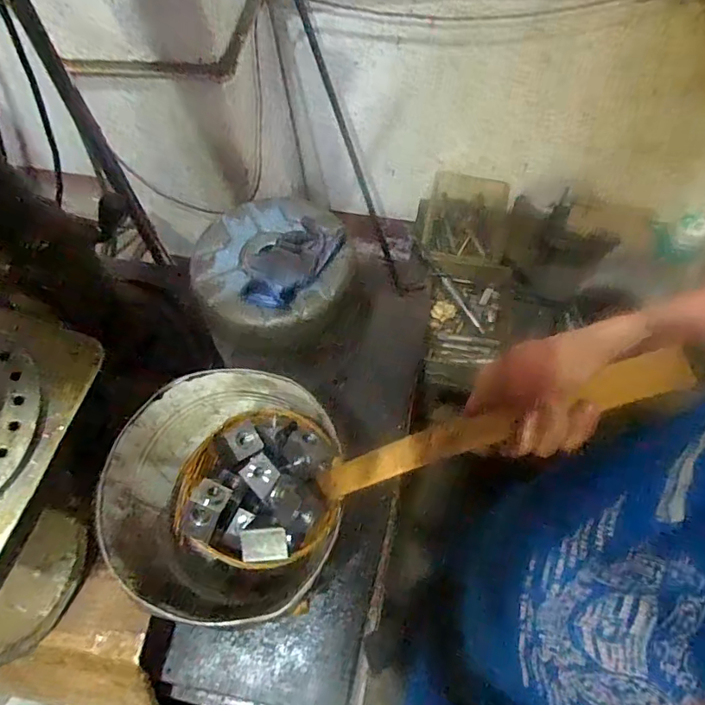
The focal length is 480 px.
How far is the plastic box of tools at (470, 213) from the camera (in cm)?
114.0
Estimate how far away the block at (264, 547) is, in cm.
39.6
